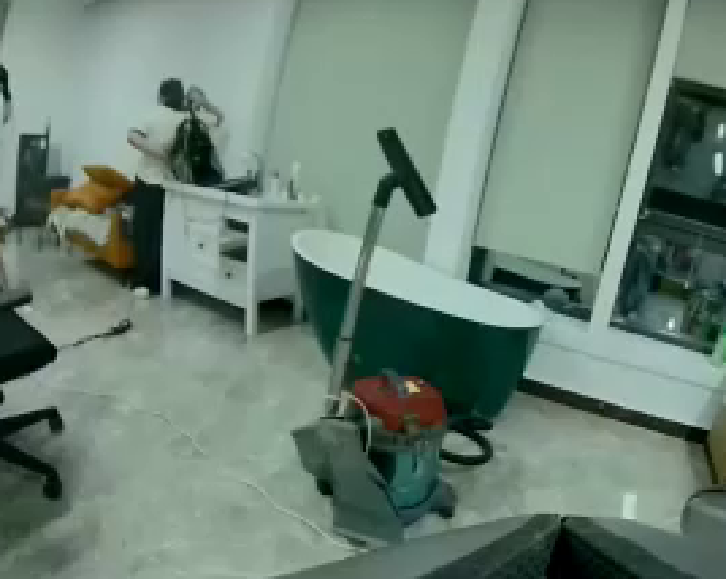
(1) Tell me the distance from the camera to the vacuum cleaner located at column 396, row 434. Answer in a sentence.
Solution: The camera is 110 cm from the vacuum cleaner located at column 396, row 434.
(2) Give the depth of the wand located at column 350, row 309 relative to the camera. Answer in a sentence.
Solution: It's roughly 103 cm from the lens.
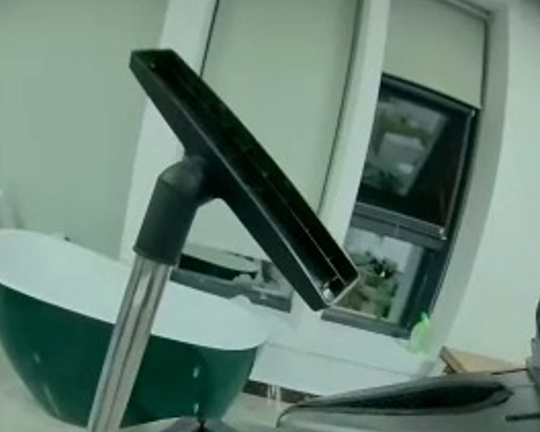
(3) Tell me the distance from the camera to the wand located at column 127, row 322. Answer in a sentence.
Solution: The camera is 21 cm from the wand located at column 127, row 322.
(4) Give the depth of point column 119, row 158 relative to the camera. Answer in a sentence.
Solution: It's roughly 162 cm from the lens.
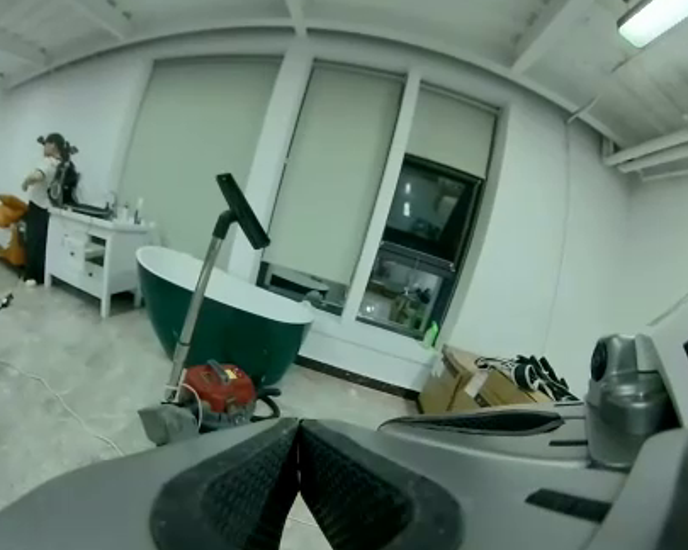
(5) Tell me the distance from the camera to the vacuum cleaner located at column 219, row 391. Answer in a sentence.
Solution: The camera is 75 cm from the vacuum cleaner located at column 219, row 391.
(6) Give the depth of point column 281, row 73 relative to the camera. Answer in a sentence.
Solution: It's roughly 179 cm from the lens.
